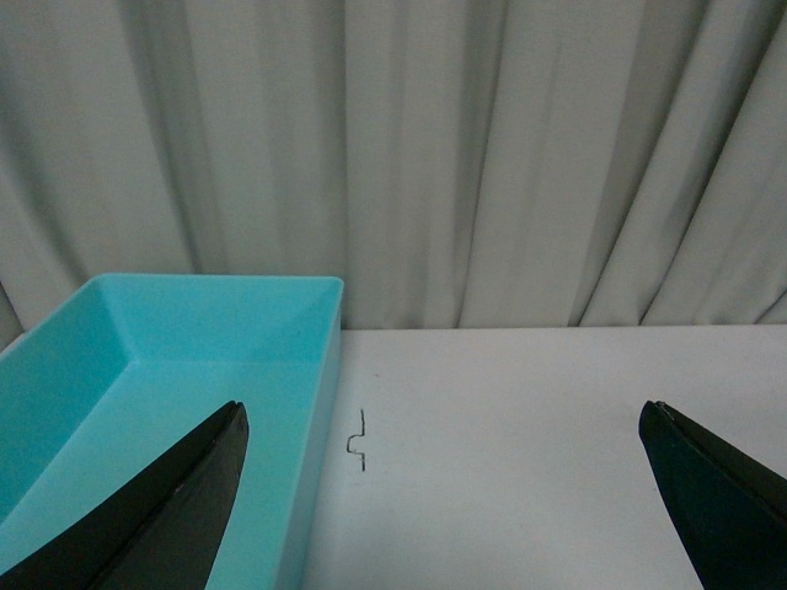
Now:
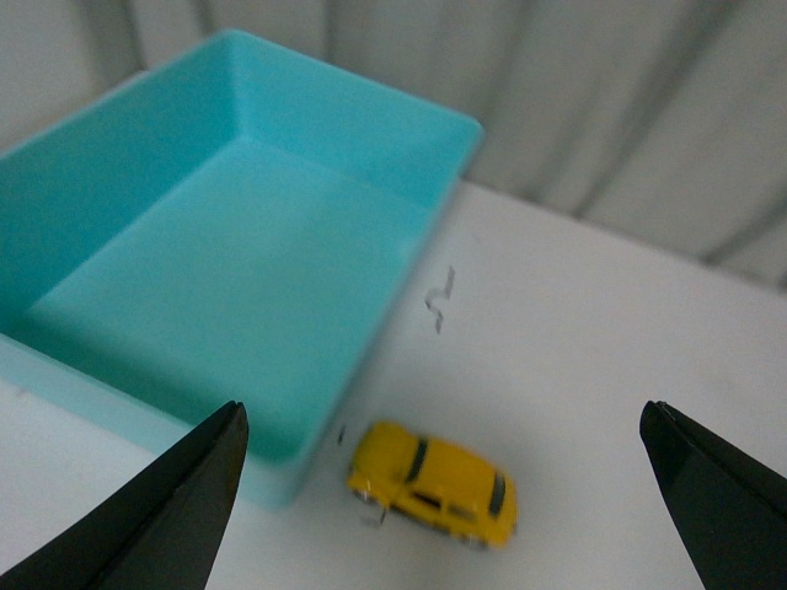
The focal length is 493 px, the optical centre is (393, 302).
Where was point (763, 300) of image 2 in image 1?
[634, 342]
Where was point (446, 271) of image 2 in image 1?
[359, 413]
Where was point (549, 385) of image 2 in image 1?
[483, 486]
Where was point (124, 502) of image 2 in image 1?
on the gripper
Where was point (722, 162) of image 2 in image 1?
[543, 249]
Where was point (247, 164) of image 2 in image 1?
[144, 379]
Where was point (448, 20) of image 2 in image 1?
[286, 210]
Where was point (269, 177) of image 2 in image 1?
[168, 384]
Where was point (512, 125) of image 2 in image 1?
[370, 272]
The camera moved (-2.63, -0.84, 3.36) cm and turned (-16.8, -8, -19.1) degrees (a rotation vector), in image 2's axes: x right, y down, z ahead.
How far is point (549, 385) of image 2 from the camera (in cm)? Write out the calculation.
Same point in image 1: (483, 486)
Lens distortion: small
Corrected for the turn = (483, 486) rotated by (16.8, 8, 19.1) degrees = (507, 368)
Shift in x = 507 - 549 = -42 px
Pixels from centre = 507 - 393 = 114 px
Depth = (focal length · move right - pixels from centre · move ahead) / shift = (493 · (-2.63) - 114 · 3.36) / (-42) = (-1296.59 - 383.04) / (-42) = -1679.63 / (-42) = 40.0 cm
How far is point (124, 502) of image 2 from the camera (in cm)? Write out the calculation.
Same point in image 1: it moves with the camera, so can't triangulate
Depth ≈ 7.0 cm
